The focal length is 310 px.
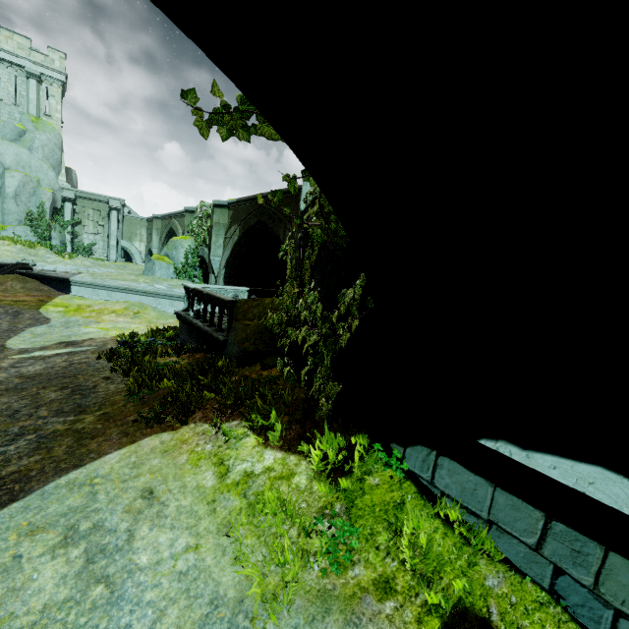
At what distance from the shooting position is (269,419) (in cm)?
468

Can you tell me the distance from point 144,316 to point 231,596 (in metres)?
12.8

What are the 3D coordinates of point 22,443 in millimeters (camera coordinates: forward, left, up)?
(4605, 4282, -1893)

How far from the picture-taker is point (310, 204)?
21.1 ft

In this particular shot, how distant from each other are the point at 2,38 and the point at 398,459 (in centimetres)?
3969

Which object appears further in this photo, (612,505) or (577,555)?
(577,555)

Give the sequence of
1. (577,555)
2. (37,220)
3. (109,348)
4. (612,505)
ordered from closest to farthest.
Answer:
(612,505) → (577,555) → (109,348) → (37,220)

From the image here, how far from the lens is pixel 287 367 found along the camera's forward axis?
5699 millimetres

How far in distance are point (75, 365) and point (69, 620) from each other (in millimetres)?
6653

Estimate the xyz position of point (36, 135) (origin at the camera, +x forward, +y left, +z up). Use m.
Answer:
(25.56, 22.57, 14.58)

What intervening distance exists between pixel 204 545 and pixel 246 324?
4737 millimetres

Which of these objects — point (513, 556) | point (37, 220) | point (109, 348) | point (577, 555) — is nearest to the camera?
point (577, 555)

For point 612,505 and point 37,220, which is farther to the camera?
point 37,220

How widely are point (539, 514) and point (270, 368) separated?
14.4 feet

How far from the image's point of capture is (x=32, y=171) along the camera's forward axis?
25469 mm

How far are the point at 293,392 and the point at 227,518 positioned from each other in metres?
2.08

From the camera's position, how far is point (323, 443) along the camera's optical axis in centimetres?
436

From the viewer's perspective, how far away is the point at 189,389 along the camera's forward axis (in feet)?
18.6

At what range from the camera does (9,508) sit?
3.53m

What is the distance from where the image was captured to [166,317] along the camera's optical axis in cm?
1404

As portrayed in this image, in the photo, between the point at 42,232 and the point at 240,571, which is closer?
the point at 240,571

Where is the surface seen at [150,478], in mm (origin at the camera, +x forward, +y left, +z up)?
(4047, 2106, -2106)

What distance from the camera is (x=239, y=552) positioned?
3.15m
